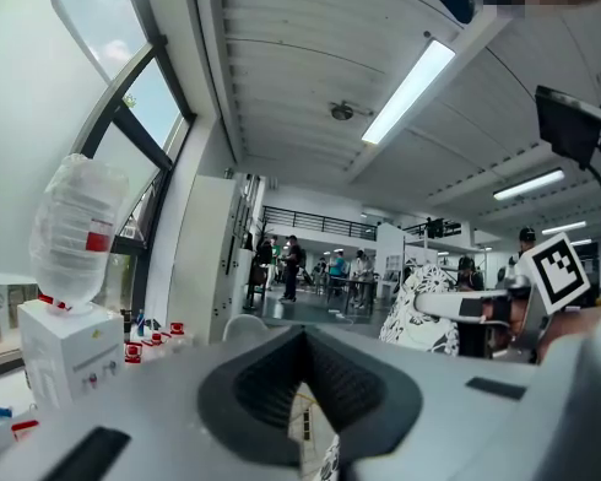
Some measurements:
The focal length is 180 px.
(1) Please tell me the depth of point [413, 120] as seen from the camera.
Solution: 1.66 metres
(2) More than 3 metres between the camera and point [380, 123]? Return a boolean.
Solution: false
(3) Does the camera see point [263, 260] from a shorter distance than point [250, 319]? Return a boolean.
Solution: false
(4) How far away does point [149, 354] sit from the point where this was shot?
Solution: 0.84 metres
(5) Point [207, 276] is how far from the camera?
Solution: 1.48 metres
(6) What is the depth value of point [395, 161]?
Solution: 2.47 metres
